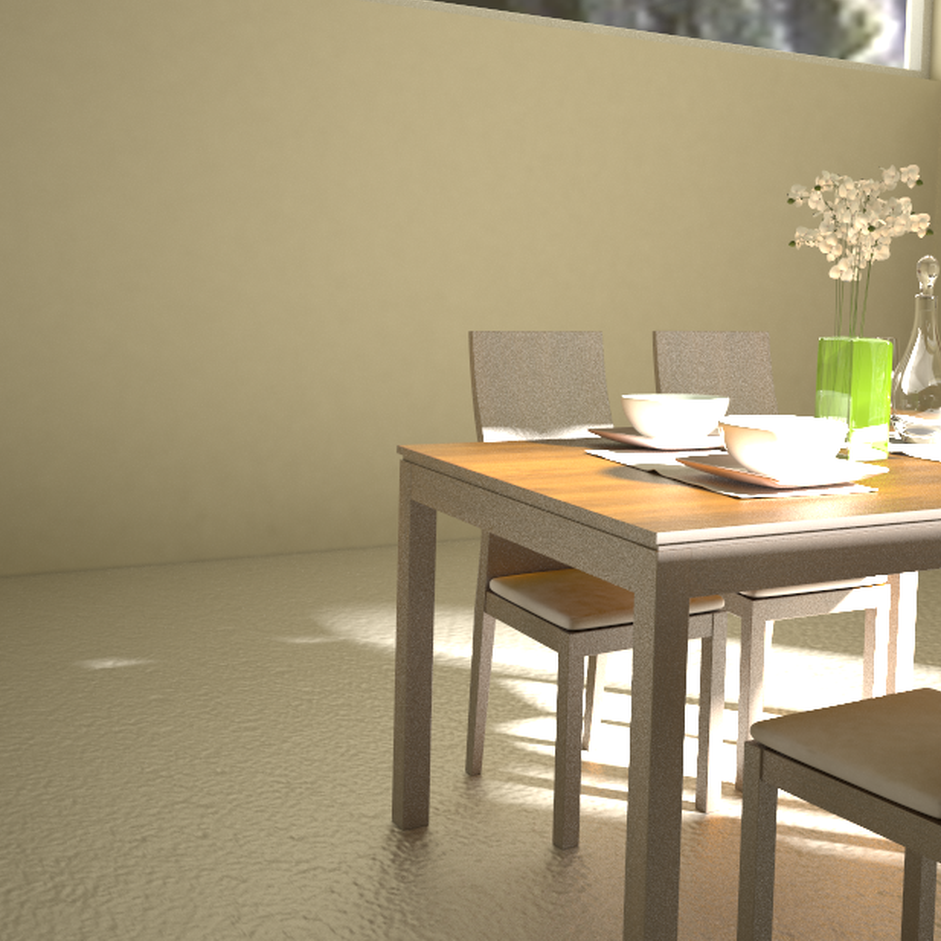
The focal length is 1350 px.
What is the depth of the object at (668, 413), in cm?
289.3
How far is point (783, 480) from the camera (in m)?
2.41
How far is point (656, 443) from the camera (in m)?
2.87
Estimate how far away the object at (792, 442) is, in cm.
242.9
